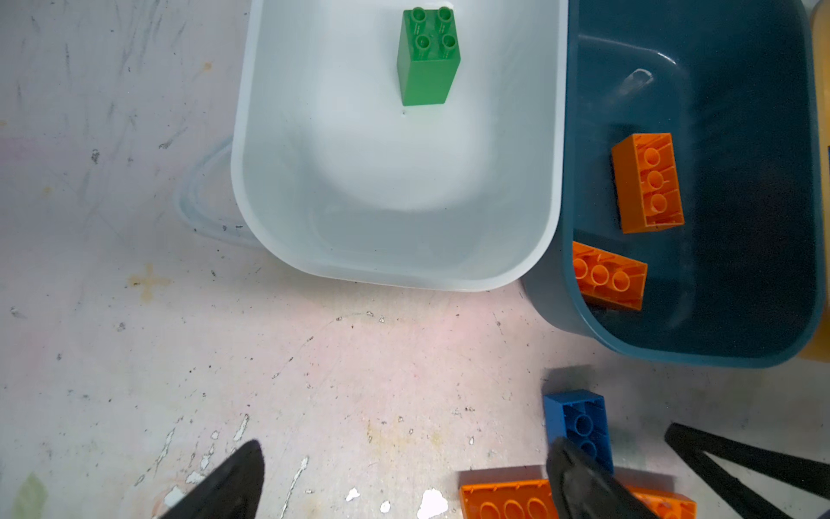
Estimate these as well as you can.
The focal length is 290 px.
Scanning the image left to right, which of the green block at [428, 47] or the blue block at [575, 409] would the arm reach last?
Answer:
The blue block
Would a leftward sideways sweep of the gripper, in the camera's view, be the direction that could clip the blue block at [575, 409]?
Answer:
No
